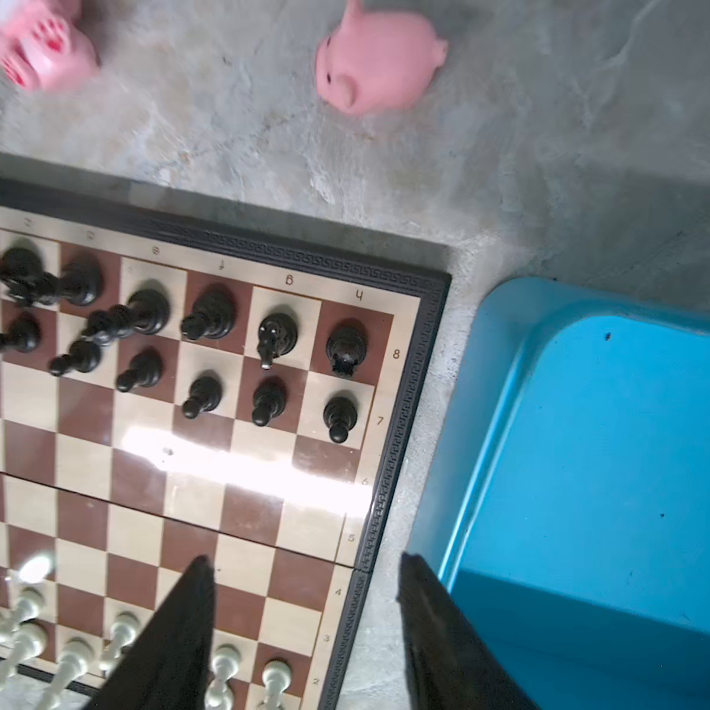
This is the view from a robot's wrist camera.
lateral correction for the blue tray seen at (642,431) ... right
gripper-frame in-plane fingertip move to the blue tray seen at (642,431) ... right 15.8cm and down 2.7cm
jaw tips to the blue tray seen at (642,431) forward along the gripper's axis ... 8.6cm
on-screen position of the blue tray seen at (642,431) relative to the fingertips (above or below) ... above
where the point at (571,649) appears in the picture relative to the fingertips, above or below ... below
